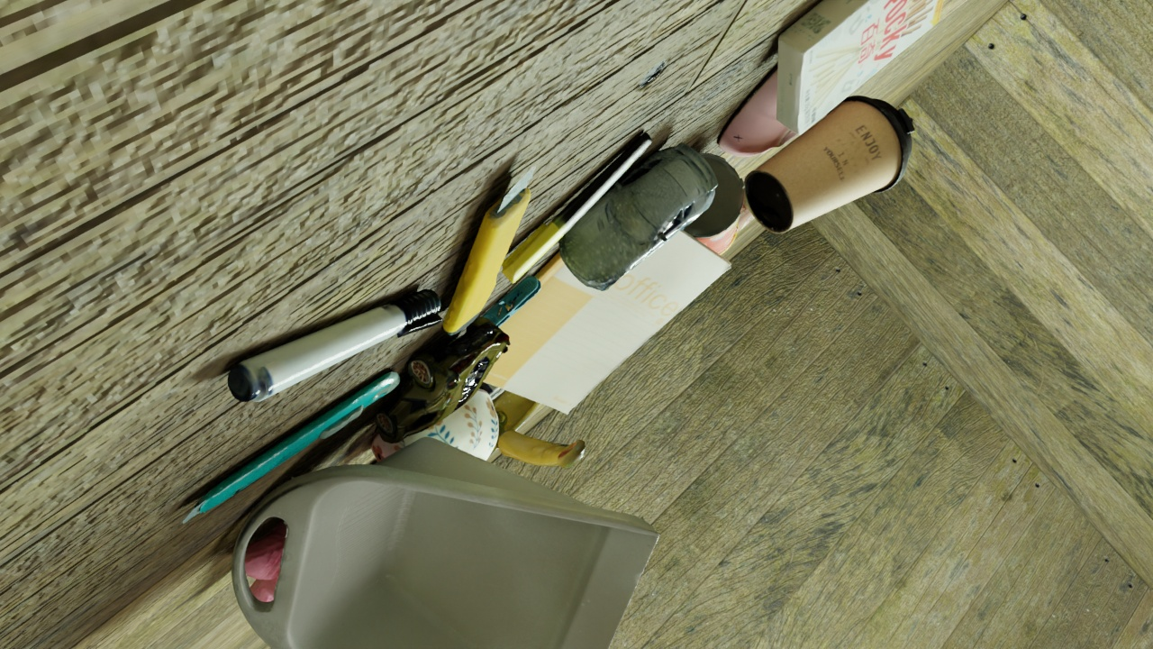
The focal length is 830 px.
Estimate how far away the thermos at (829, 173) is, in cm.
73.7
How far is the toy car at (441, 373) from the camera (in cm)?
61.3
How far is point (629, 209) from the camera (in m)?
0.550
